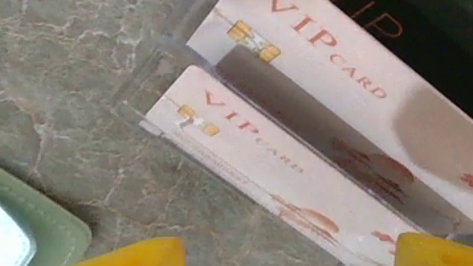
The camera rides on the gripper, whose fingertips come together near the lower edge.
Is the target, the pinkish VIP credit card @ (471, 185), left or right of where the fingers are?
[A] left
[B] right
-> B
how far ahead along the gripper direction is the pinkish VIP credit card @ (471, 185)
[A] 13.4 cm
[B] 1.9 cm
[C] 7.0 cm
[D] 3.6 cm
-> B
